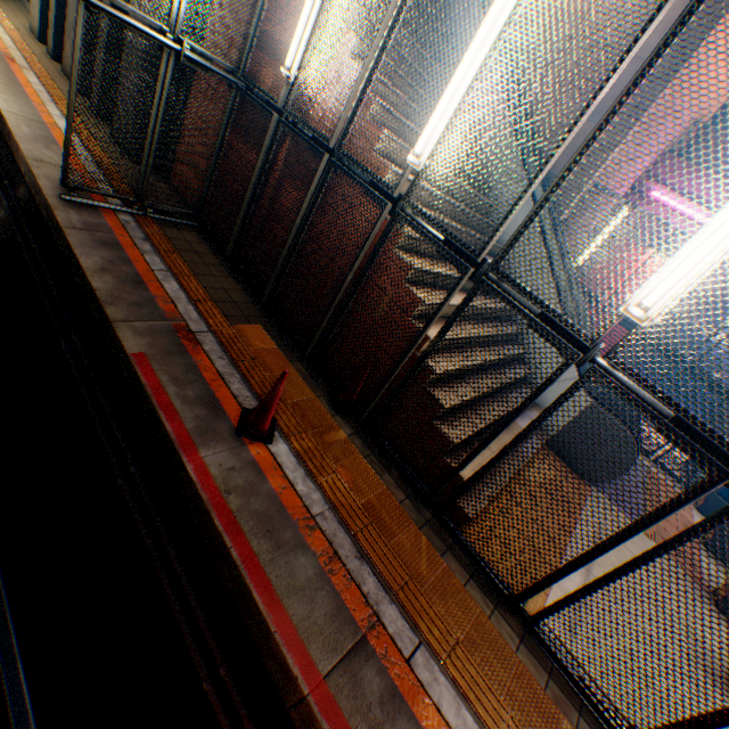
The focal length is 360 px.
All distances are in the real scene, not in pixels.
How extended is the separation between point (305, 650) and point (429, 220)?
4.00 meters

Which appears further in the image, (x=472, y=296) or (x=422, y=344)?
(x=422, y=344)

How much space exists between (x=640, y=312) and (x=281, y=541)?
3424 mm

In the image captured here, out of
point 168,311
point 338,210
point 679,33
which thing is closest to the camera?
point 679,33

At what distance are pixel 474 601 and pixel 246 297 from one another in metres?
5.12

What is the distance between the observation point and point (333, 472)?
405 centimetres

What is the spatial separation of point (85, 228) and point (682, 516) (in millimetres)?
12759

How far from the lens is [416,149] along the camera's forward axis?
376 centimetres

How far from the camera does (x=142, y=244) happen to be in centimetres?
555

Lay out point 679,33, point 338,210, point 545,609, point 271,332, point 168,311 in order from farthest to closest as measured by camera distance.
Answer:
point 271,332 > point 338,210 > point 168,311 > point 545,609 > point 679,33

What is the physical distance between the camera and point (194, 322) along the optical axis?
4777 mm

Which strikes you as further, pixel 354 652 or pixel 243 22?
pixel 243 22

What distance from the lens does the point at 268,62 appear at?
561 cm

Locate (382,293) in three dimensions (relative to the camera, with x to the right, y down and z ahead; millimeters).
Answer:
(212, -854, 4375)

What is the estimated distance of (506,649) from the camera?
348 cm

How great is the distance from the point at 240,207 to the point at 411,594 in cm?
589

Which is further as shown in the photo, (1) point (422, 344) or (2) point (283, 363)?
(2) point (283, 363)

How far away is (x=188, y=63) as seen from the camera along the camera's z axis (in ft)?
17.2

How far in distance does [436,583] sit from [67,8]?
51.3 feet

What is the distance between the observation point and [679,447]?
2.87 meters

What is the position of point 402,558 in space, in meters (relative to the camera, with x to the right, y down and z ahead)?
(0.38, 1.95, 3.66)

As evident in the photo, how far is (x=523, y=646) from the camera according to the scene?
3615 millimetres

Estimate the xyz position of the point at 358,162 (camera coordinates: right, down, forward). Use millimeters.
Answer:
(-76, -2446, 4410)
